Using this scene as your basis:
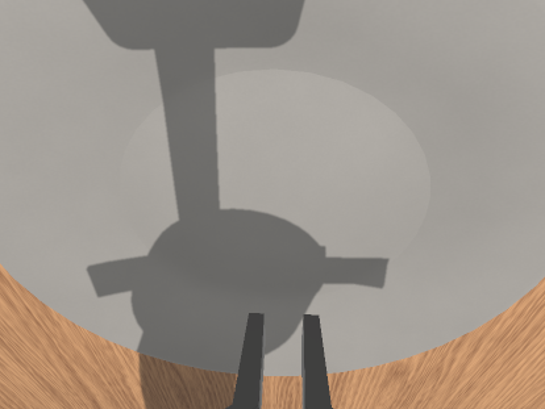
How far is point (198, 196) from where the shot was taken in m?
0.153

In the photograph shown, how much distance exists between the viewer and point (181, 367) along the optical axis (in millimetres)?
262

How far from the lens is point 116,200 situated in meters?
0.155

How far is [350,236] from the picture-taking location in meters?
0.166

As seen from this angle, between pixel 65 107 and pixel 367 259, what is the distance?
0.128 m

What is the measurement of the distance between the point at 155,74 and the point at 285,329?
139mm

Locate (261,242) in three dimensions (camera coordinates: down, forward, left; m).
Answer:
(0.016, 0.170, 0.005)

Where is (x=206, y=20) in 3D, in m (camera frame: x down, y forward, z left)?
(-0.046, 0.103, 0.017)

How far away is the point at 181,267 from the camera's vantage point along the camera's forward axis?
183 millimetres

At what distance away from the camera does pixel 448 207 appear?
15.0 centimetres

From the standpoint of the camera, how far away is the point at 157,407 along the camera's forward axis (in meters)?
0.311

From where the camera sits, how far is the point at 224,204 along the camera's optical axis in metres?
0.156
